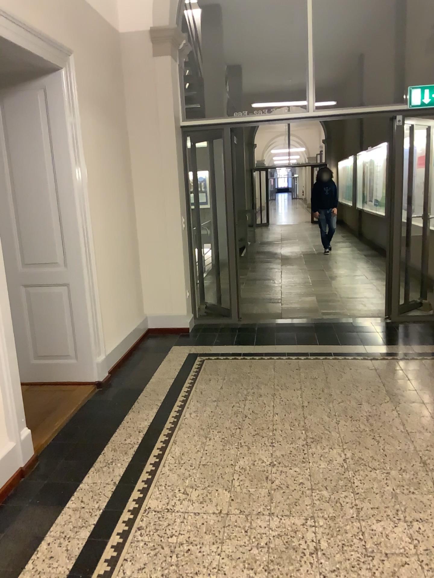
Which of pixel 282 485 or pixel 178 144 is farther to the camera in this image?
pixel 178 144

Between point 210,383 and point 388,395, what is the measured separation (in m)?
1.31

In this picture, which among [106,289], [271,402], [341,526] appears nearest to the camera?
[341,526]

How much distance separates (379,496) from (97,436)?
5.53 ft

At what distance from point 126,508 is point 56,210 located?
7.11ft

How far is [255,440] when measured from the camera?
2.88m

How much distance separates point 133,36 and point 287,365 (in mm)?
3394

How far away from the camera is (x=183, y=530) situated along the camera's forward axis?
7.08 feet

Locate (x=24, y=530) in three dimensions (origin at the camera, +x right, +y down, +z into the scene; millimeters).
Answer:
(-871, 1130, 2188)

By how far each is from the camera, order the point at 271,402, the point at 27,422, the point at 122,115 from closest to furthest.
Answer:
the point at 27,422
the point at 271,402
the point at 122,115

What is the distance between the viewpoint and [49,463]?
271 centimetres

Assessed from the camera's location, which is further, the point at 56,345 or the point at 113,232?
the point at 113,232

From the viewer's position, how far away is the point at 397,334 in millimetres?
4590

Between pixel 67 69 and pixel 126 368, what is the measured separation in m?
2.37

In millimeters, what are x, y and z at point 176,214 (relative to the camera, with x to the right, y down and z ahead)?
(-408, -701, 4934)

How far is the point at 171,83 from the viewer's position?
468 centimetres

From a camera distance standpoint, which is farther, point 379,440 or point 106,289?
point 106,289

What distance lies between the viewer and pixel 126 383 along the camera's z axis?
3803 millimetres

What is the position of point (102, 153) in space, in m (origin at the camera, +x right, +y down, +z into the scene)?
(-0.96, -1.09, 4.05)

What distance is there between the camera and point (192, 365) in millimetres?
4129

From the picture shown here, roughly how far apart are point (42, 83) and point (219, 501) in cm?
293

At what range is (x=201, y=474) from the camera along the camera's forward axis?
257 centimetres

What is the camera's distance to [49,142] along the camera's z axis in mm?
3443
